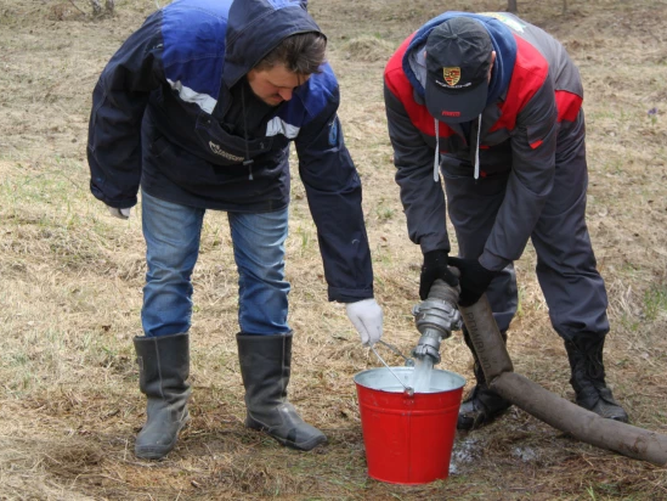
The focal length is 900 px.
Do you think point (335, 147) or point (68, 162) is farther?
point (68, 162)

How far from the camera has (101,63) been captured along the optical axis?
1060cm

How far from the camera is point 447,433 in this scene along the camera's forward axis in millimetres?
3070

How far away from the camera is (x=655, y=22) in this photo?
13.0 meters

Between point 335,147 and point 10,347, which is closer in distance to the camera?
point 335,147

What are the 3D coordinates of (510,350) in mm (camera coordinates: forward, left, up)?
(4588, -908, -513)

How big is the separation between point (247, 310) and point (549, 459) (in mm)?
1288

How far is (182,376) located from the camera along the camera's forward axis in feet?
11.6

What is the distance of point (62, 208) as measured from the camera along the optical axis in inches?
237

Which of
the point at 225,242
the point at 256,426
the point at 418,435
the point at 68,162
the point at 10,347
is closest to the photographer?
the point at 418,435

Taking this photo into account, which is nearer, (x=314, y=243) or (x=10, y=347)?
(x=10, y=347)

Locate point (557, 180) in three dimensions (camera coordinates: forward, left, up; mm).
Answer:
(3411, -851, 266)

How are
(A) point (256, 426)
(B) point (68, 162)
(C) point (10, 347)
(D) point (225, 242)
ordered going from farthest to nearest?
(B) point (68, 162), (D) point (225, 242), (C) point (10, 347), (A) point (256, 426)

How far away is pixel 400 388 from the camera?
10.9ft

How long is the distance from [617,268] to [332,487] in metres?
3.12

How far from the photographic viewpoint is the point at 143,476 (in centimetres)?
323

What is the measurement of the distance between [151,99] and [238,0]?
528 millimetres

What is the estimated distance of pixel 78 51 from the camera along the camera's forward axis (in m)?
11.3

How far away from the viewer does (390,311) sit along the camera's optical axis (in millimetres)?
5031

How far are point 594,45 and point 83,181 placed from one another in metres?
7.60

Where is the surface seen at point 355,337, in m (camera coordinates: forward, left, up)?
(4.69, -0.11, -0.45)

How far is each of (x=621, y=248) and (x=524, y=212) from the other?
3108 mm

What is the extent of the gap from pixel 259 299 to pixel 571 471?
1323 millimetres
